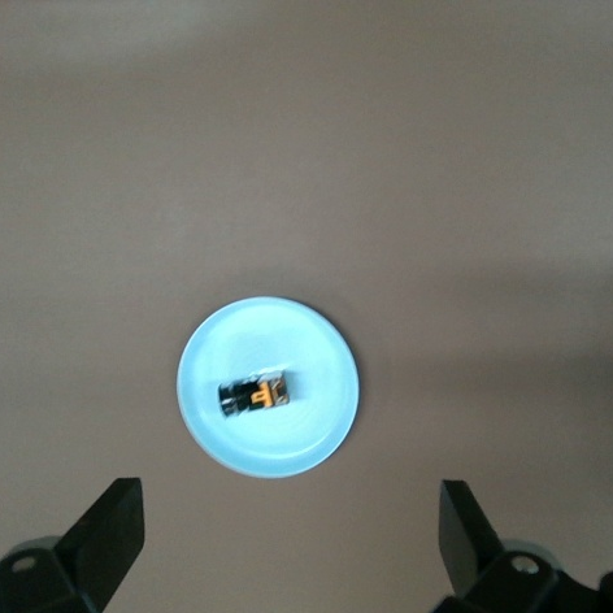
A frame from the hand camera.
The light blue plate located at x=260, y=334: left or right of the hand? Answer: left
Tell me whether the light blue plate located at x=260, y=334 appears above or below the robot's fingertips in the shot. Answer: above
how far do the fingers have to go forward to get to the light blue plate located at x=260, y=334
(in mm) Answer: 351 millimetres
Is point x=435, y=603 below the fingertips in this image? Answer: yes
